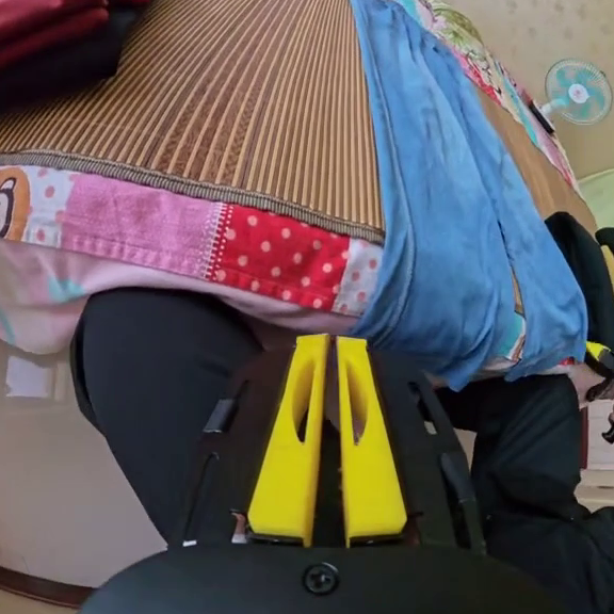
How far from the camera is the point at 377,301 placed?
0.330 metres

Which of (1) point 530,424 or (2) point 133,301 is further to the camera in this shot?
(1) point 530,424

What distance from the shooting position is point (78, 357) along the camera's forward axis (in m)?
0.247

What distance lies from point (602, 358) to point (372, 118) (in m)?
0.725

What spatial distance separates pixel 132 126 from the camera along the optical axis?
0.253m

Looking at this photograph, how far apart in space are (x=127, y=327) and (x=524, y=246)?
0.704 m

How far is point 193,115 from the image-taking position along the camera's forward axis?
0.949 ft

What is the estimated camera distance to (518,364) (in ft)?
1.686

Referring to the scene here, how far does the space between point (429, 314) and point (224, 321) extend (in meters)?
0.251

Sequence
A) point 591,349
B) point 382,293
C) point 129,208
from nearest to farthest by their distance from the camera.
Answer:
1. point 129,208
2. point 382,293
3. point 591,349

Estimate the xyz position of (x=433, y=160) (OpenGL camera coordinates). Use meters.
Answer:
(0.192, 0.237, -0.424)

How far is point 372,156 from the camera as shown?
0.376 meters

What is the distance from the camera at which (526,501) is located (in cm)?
41.1

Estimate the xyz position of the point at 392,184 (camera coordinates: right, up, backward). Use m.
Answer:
(0.104, 0.155, -0.355)

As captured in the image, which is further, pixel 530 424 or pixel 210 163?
pixel 530 424

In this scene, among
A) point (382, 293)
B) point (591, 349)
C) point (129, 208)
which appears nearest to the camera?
point (129, 208)

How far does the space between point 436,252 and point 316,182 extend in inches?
6.93

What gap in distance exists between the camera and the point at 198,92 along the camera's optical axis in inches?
11.92

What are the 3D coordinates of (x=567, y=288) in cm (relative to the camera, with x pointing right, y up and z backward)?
(59.6, 6.4, -53.5)

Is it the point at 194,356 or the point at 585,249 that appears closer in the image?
the point at 194,356

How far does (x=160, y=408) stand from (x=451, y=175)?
0.511 meters

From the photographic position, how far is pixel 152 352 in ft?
0.762

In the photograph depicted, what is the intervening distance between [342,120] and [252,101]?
128mm
